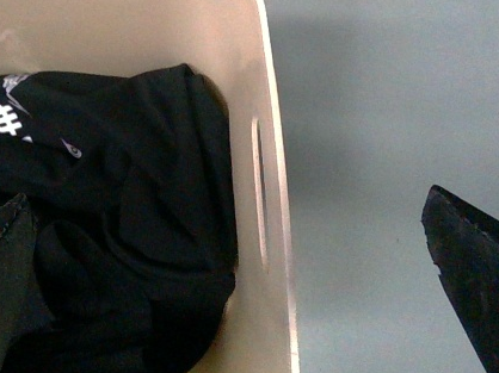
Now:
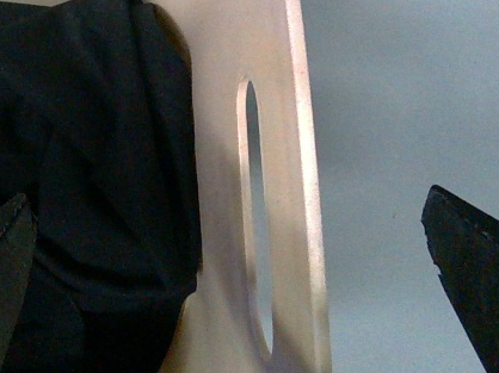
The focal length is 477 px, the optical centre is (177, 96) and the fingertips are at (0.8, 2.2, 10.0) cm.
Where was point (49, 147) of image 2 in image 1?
[129, 175]
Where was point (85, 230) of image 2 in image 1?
[154, 234]
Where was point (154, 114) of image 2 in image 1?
[203, 151]
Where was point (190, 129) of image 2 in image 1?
[228, 160]
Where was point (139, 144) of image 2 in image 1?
[192, 172]
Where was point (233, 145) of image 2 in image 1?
[251, 172]
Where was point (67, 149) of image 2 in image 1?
[142, 176]
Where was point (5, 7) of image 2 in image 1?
[99, 78]
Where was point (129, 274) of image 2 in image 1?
[185, 263]
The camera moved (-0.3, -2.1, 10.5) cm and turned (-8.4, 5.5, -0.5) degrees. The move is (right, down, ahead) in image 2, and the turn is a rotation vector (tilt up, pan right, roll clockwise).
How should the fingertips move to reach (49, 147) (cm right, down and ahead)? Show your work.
Same point in image 1: (129, 175)
Lens distortion: small
Without the rotation = (129, 175) rotated by (8.4, -5.5, 0.5) degrees = (83, 104)
Disparity in y = 104 - 147 = -43 px
Pixels from centre = 104 - 96 = 8 px
Depth = (focal length * move down - pixels from centre * move ahead) / disparity = (477 * (-2.1) - 8 * 10.5) / (-43) = (-1001.7 - 84) / (-43) = -1085.7 / (-43) = 25.2 cm
Right of the camera = (x - centre x) * depth / focal length = (49 - 177) * 25.2 / 477 = -6.8 cm
Down from the camera = (y - centre y) * depth / focal length = (147 - 96) * 25.2 / 477 = 2.7 cm
From the fingertips = (right, down, depth) - fingertips = (-6.8, 2.7, 25.2) - (0.8, 2.2, 10.0) = (-7.6, 0.5, 15.2) cm
If I closed now, would that point be between the fingertips? no
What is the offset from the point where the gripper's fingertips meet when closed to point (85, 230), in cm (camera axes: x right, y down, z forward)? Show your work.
Same point in image 1: (154, 234)
Lens distortion: small
Without the rotation = (154, 234) rotated by (8.4, -5.5, 0.5) degrees = (108, 161)
Disparity in y = 161 - 230 = -69 px
Pixels from centre = 161 - 96 = 65 px
Depth = (focal length * move down - pixels from centre * move ahead) / disparity = (477 * (-2.1) - 65 * 10.5) / (-69) = (-1001.7 - 682.5) / (-69) = -1684.2 / (-69) = 24.4 cm
Right of the camera = (x - centre x) * depth / focal length = (85 - 177) * 24.4 / 477 = -4.7 cm
Down from the camera = (y - centre y) * depth / focal length = (230 - 96) * 24.4 / 477 = 6.9 cm
From the fingertips = (right, down, depth) - fingertips = (-4.7, 6.9, 24.4) - (0.8, 2.2, 10.0) = (-5.5, 4.7, 14.4) cm
If I closed now, would that point be between the fingertips? no
